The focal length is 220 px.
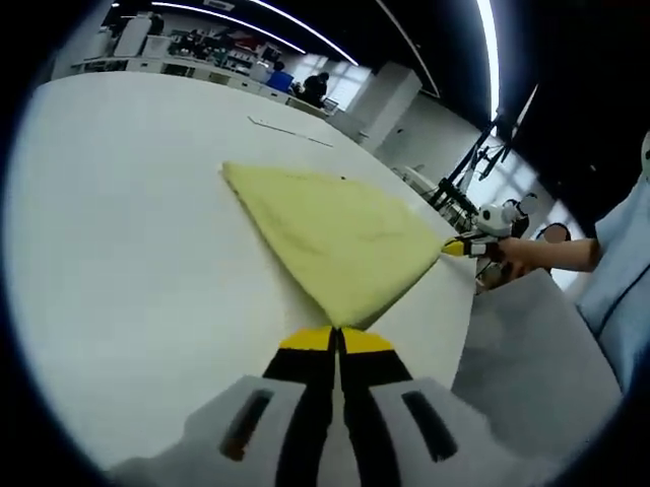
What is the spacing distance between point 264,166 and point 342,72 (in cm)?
614.7

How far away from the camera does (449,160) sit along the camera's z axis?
4.131 meters

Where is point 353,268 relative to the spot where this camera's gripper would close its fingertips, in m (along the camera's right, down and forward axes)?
(0.021, -0.022, 0.076)

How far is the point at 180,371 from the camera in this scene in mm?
68

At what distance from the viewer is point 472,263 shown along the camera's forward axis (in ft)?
1.802

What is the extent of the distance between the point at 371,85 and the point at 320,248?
16.220 ft

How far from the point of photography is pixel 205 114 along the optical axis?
331 millimetres

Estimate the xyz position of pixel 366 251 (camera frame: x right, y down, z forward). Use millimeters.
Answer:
(36, 14, 240)

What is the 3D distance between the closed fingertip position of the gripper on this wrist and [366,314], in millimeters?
52

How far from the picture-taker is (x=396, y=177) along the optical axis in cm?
90.0

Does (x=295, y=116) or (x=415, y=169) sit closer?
(x=295, y=116)

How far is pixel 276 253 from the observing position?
6.64 inches

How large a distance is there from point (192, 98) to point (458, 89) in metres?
4.786

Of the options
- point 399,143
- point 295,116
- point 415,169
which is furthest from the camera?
point 399,143

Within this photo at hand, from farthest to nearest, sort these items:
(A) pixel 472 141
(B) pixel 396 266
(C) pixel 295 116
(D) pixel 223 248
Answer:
(A) pixel 472 141, (C) pixel 295 116, (B) pixel 396 266, (D) pixel 223 248

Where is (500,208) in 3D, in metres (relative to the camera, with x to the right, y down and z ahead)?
(0.355, -0.064, 0.355)

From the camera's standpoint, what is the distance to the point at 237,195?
0.198m

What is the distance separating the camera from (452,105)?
3794mm

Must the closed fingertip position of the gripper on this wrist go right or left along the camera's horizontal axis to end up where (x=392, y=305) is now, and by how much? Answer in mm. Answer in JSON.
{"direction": "right", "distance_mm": 59}

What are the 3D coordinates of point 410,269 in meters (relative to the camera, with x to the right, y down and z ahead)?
(0.101, 0.041, 0.271)

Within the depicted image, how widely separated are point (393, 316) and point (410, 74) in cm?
486.1

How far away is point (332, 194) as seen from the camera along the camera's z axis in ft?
1.043

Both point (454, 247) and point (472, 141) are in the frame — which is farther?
point (472, 141)

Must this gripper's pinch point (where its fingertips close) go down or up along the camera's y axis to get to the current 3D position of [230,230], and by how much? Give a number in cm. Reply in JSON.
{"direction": "up", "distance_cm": 5.7}

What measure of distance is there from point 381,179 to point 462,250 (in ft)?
1.204

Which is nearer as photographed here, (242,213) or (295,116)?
(242,213)

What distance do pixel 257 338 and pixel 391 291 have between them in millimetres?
144
